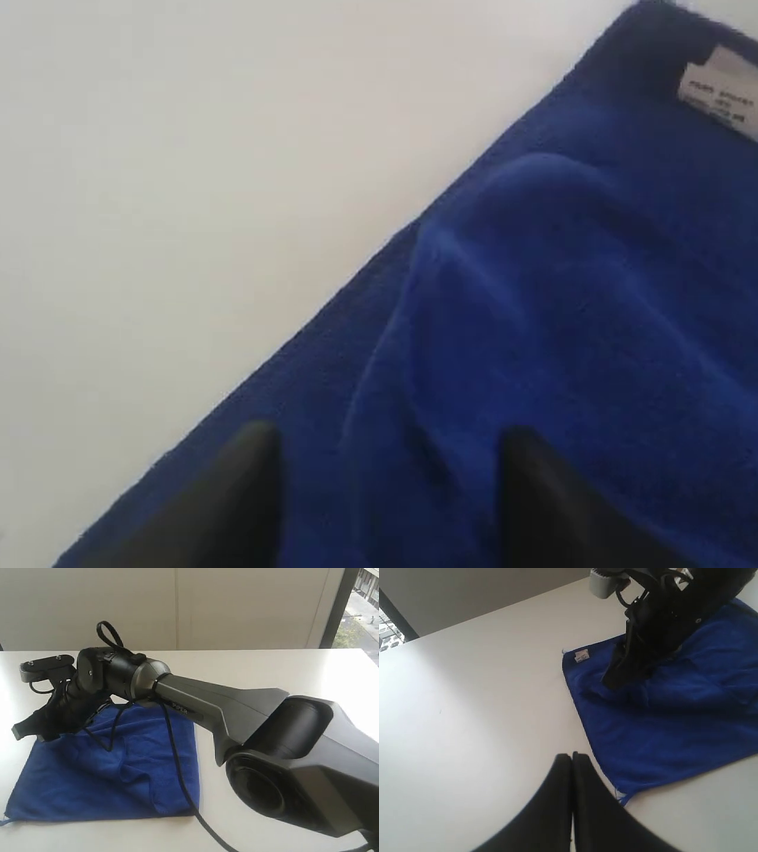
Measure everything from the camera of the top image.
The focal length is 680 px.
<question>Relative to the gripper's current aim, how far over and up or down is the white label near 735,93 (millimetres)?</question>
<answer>97 mm to the right and 58 mm up.</answer>
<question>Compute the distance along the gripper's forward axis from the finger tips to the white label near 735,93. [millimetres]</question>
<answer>Around 93 mm.</answer>
